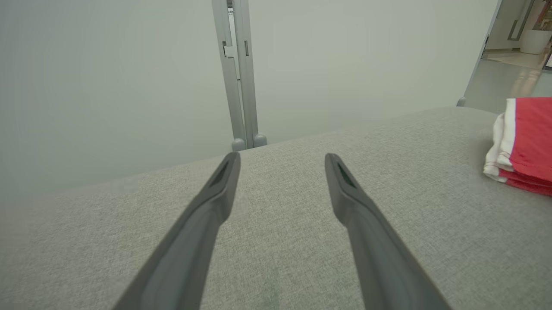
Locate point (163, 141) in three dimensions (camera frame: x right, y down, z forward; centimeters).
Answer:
(-29.7, -1.7, 56.1)

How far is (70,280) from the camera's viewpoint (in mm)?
155

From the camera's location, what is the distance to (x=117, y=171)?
0.553 meters

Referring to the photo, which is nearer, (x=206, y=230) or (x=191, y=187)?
(x=206, y=230)

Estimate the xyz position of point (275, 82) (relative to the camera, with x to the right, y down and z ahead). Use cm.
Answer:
(0.1, -18.5, 59.0)

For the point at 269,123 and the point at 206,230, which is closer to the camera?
the point at 206,230

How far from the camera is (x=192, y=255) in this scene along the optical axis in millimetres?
60

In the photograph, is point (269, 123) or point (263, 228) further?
point (269, 123)

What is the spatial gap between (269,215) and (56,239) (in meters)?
0.204

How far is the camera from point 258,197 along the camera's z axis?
0.751ft

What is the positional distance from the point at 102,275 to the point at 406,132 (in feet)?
1.414

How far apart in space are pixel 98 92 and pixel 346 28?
0.643 meters

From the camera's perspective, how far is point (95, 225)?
204 mm

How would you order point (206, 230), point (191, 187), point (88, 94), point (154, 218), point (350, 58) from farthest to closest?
point (350, 58), point (88, 94), point (191, 187), point (154, 218), point (206, 230)

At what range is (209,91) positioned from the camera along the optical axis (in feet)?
1.777

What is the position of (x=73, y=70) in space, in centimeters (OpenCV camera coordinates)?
(-41.8, -16.2, 42.3)

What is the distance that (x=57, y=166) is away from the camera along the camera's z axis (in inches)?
19.46

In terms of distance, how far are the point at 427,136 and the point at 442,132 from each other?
0.037m

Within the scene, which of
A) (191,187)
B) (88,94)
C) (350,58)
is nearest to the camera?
(191,187)

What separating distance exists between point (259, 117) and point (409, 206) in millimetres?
480

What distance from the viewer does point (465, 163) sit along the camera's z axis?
268 mm

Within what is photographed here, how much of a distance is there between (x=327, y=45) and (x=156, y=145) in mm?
540

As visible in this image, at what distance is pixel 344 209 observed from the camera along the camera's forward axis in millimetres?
83
